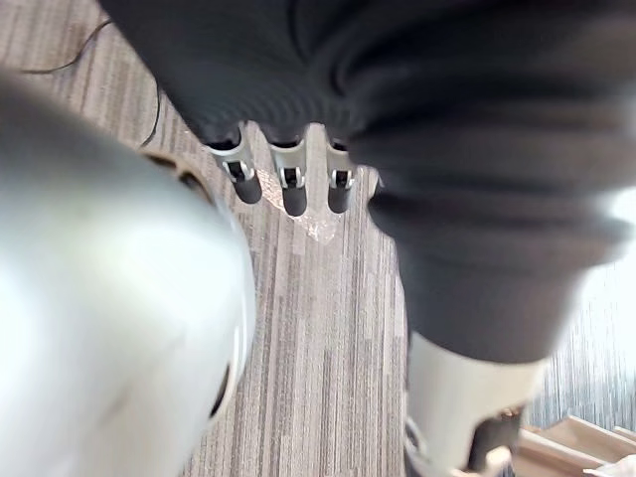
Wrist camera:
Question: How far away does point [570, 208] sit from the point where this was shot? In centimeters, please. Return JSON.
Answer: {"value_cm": 4.4}

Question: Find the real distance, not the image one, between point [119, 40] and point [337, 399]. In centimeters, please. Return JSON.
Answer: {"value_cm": 79.7}

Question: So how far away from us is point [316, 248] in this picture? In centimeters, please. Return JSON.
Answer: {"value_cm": 66.7}

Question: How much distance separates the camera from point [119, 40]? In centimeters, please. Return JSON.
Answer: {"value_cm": 51.1}

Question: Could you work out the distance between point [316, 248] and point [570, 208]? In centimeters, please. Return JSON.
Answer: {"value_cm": 62.6}

